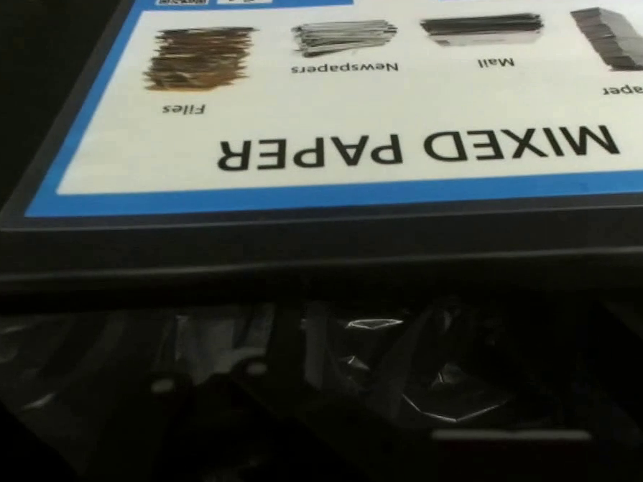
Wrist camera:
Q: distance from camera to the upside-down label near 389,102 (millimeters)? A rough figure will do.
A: 218 mm
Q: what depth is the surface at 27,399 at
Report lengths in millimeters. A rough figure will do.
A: 262 mm
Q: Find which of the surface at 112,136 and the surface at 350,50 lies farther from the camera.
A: The surface at 350,50
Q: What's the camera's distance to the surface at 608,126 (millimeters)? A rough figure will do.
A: 200 mm
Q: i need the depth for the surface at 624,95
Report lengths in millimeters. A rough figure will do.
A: 214 mm
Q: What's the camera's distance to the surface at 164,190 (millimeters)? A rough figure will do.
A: 187 mm
